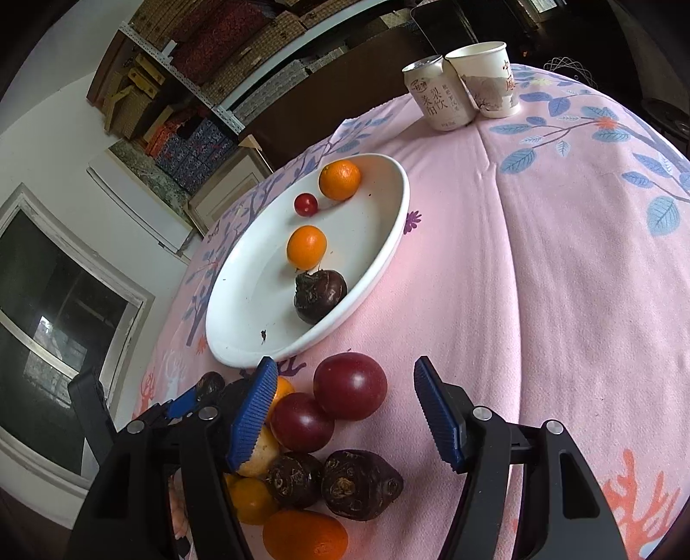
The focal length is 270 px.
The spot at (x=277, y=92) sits thirty-four inches from the camera.
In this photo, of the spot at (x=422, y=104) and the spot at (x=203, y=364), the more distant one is the spot at (x=203, y=364).
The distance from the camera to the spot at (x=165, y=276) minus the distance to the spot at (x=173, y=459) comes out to forty-six inches.
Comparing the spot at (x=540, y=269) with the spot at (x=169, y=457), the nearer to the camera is the spot at (x=169, y=457).
